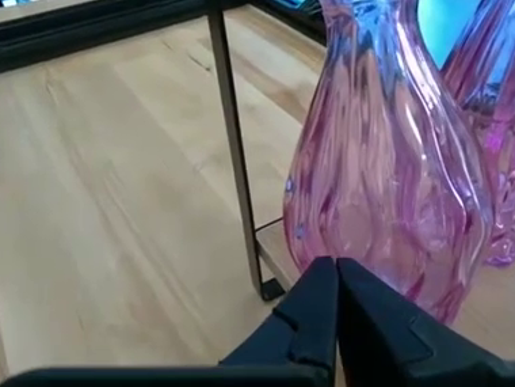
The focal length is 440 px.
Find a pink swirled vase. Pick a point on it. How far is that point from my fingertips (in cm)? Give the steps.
Where the fingertips would meet: at (339, 273), depth: about 10.9 cm
Pink swirled vase: at (386, 205), depth: about 11.3 cm
Ahead = object depth - fingertip depth = 11.3 - 10.9 = 0.4 cm
Right of the fingertips: about 1.3 cm
Down from the fingertips: about -1.7 cm
Total distance = sqrt(ahead^2 + right^2 + down^2) = sqrt(0.4^2 + 1.3^2 + (-1.7)^2) = 2.2 cm
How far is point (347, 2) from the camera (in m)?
0.103
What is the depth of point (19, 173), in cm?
30.5
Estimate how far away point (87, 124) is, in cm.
34.6
